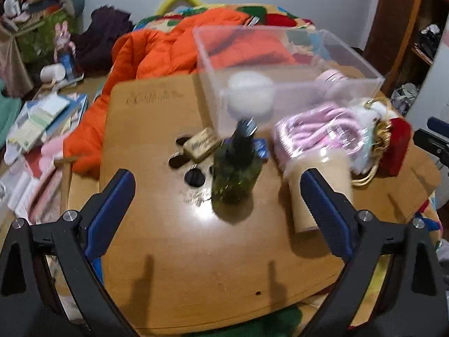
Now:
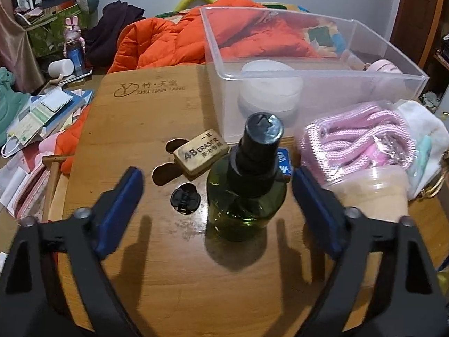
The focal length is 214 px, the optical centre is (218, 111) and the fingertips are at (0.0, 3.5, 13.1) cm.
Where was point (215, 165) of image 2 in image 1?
[215, 152]
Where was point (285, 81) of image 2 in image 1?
[262, 91]
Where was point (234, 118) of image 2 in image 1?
[225, 118]
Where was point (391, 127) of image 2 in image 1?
[344, 120]
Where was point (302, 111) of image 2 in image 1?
[275, 111]
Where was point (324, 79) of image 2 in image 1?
[288, 88]
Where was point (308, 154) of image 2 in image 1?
[279, 143]
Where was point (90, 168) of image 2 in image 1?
[116, 165]
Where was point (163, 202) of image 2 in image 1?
[179, 180]
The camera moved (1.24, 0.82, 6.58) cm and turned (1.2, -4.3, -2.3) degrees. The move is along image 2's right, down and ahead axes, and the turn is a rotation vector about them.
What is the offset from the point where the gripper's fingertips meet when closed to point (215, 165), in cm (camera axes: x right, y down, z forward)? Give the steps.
Match in image 1: (215, 152)
Lens distortion: too large to triangulate
Depth ≈ 10.3 cm
Right of the camera = (x - centre x) * depth / focal length = (215 - 218) * 10.3 / 214 = -0.1 cm
Down from the camera = (y - centre y) * depth / focal length = (165 - 111) * 10.3 / 214 = 2.6 cm
From the fingertips = (right, down, depth) - fingertips = (-0.1, 2.6, 10.3) - (0.0, 3.5, 13.1) = (-0.1, -0.9, -2.8) cm
Would the fingertips close on that exact spot? maybe
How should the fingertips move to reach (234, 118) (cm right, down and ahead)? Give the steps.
Match in image 1: (225, 118)
Lens distortion: small
Without the rotation = (225, 118) rotated by (-1.2, 4.3, 2.3) degrees = (241, 123)
Parallax in x = 241 - 234 = 7 px, too small to triangulate
Depth ≈ 15.9 cm
Right of the camera = (x - centre x) * depth / focal length = (234 - 218) * 15.9 / 214 = 1.2 cm
Down from the camera = (y - centre y) * depth / focal length = (118 - 111) * 15.9 / 214 = 0.5 cm
From the fingertips = (right, down, depth) - fingertips = (1.2, 0.5, 15.9) - (0.0, 3.5, 13.1) = (1.2, -3.0, 2.8) cm
Would the fingertips close on that exact spot? no
